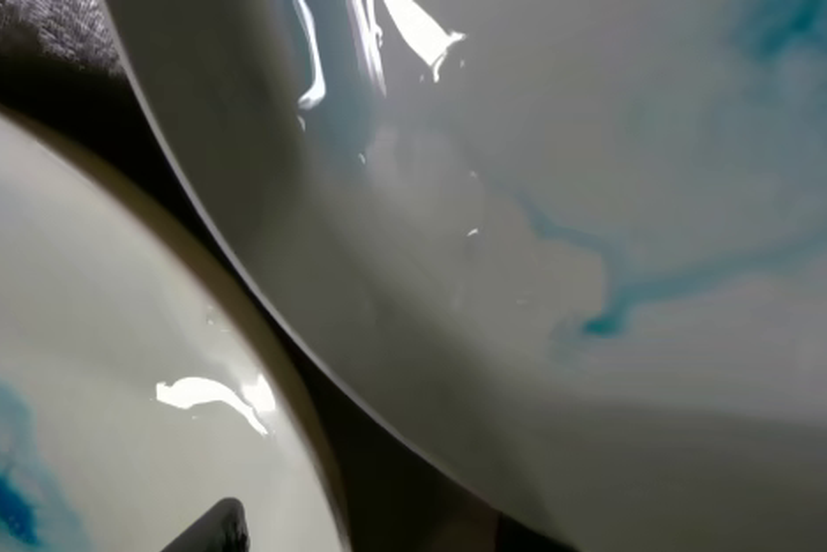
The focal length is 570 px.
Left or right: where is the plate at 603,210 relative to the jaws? right
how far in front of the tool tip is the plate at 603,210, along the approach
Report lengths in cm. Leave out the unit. 1.3
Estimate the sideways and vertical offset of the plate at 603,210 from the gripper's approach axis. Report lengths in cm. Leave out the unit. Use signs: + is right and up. [3.5, 5.0]
